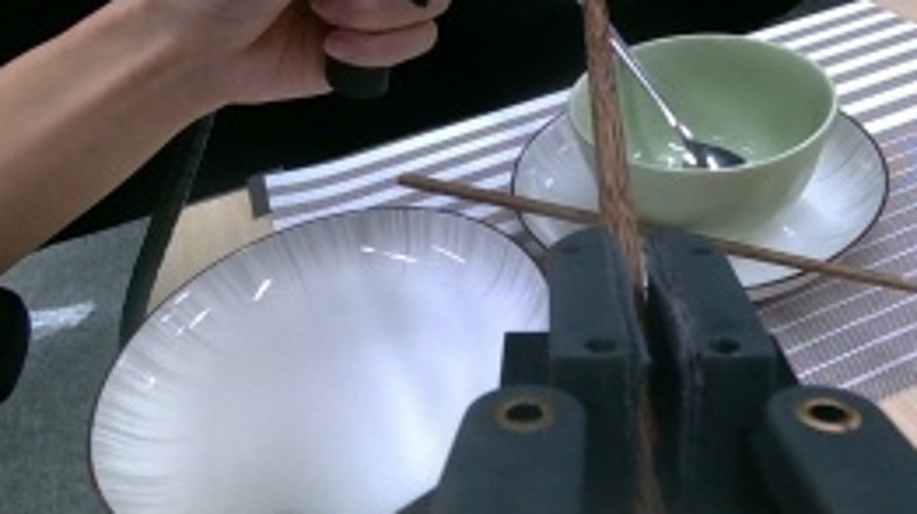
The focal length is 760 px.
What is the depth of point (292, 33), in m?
0.290
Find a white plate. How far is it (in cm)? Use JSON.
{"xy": [302, 372], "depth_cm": 32.8}
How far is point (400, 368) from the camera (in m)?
0.327
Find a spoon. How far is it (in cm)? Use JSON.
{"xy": [705, 148], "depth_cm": 37.9}
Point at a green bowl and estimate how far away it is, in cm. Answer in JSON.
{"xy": [750, 96], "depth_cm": 38.8}
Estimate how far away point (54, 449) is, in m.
1.174
